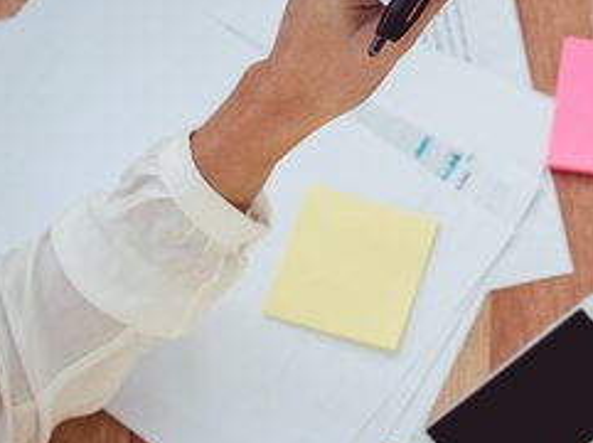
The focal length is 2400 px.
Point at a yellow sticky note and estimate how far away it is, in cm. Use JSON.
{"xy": [353, 267], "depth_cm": 127.4}
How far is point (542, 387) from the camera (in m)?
1.257
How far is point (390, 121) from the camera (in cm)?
128.6
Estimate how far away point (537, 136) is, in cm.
127.9
